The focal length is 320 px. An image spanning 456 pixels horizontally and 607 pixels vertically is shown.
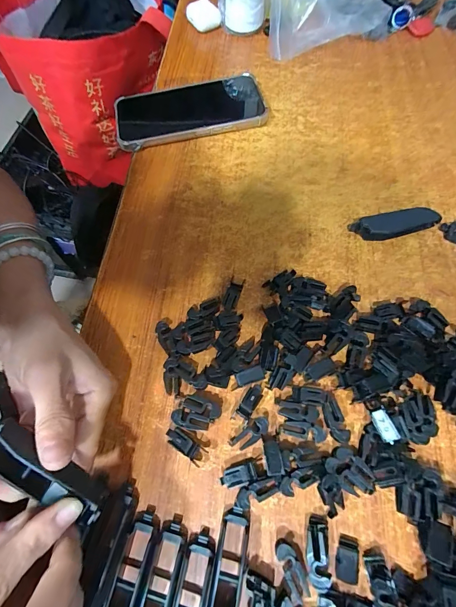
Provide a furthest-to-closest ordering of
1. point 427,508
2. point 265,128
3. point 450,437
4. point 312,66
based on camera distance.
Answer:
point 312,66
point 265,128
point 450,437
point 427,508

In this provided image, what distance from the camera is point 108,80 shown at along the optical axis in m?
0.51

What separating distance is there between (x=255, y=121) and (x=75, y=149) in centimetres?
44.1

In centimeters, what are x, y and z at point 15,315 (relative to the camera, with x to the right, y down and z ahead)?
(-14.8, 0.8, 21.5)

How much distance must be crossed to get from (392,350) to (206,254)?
165 millimetres

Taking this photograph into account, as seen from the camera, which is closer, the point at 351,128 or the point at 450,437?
the point at 450,437

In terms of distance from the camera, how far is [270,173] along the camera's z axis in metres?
0.32

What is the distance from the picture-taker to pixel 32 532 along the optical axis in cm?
14.6

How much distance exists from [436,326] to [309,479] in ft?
0.48

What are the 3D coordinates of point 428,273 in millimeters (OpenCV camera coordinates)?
(169, -26, 280)

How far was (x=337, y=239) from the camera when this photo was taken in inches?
11.51

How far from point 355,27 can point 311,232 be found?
0.33 m

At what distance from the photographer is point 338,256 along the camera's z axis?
285mm

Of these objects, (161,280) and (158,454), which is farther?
(161,280)

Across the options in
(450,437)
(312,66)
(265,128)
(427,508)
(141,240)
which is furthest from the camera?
(312,66)

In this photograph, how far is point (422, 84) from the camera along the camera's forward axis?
377mm

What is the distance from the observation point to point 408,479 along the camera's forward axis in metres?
0.21

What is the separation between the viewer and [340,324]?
0.25 meters

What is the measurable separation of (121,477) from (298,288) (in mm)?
186

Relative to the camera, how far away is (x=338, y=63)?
1.284 feet

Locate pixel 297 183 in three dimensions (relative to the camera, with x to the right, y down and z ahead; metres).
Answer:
(0.069, -0.121, 0.318)

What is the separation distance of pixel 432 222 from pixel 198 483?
282 millimetres
